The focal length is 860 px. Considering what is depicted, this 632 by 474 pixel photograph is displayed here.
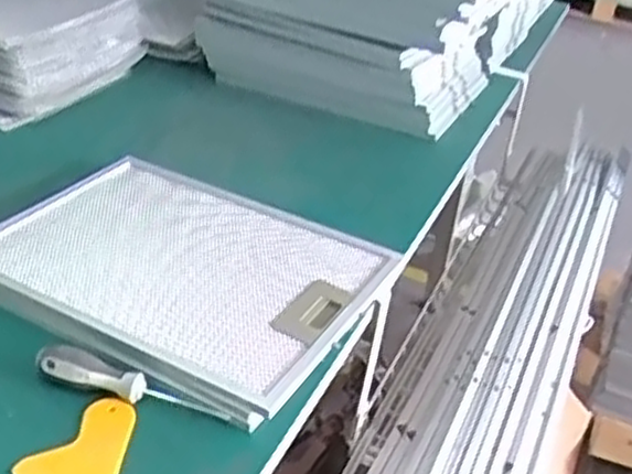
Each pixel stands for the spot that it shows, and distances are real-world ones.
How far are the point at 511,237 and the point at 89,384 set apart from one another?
909 mm

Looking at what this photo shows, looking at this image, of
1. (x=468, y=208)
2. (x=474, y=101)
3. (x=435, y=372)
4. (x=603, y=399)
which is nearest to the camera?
(x=435, y=372)

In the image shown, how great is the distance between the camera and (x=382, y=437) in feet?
3.076

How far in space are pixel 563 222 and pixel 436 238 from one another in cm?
66.6

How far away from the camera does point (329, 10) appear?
113.0 cm

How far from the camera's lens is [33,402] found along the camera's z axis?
65.2cm

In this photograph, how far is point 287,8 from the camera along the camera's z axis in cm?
116.7

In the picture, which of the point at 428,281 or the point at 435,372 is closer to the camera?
the point at 435,372

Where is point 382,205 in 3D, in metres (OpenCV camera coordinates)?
(0.090, -0.043, 1.171)

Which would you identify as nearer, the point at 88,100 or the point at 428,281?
the point at 88,100

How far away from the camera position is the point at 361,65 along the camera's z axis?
114.0 cm

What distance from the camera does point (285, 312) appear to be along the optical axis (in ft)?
2.426

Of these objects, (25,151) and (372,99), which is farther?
(372,99)

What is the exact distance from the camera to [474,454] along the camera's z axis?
863mm

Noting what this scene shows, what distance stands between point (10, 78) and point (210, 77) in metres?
0.341

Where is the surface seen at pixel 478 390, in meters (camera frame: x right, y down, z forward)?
(0.171, 0.162, 0.913)

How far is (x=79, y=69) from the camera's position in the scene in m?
1.063

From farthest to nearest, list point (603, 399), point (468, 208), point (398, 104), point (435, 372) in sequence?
point (468, 208) > point (603, 399) > point (398, 104) > point (435, 372)

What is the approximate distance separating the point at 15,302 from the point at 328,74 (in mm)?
592

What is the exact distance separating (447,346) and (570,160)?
1.949 feet

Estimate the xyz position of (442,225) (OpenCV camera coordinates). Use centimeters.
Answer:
(30.3, -2.8, 207.3)

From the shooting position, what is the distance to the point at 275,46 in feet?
3.932

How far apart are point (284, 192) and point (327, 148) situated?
8.5cm
